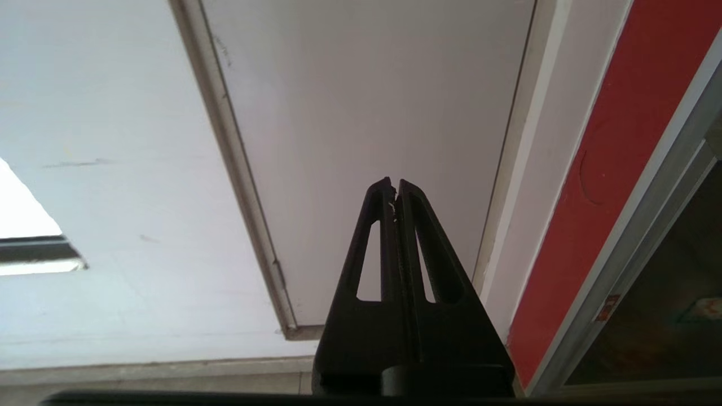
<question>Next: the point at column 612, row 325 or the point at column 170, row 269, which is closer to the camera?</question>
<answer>the point at column 612, row 325</answer>
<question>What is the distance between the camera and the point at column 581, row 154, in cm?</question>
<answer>64 centimetres</answer>
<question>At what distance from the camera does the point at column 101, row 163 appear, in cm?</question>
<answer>65 centimetres</answer>
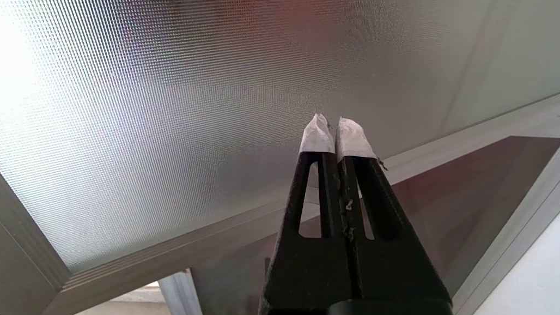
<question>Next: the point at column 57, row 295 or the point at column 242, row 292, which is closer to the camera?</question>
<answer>the point at column 57, row 295</answer>
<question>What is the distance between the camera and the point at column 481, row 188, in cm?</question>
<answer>48 centimetres</answer>
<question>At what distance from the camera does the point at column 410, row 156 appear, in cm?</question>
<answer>24 centimetres</answer>
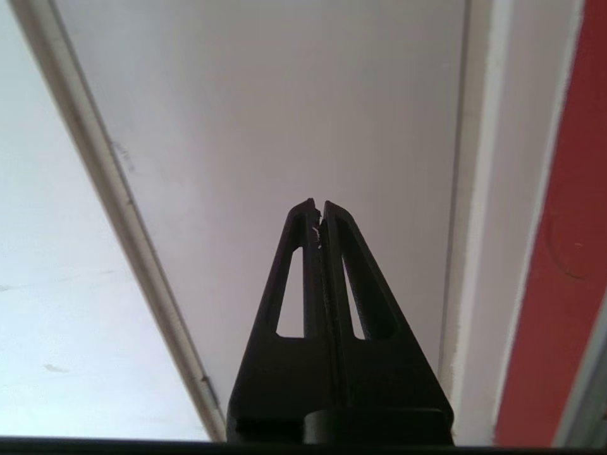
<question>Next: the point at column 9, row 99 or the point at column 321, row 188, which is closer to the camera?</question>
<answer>the point at column 9, row 99</answer>
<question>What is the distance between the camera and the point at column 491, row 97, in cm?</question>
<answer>56 centimetres</answer>
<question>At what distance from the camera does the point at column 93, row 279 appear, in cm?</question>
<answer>63 centimetres</answer>
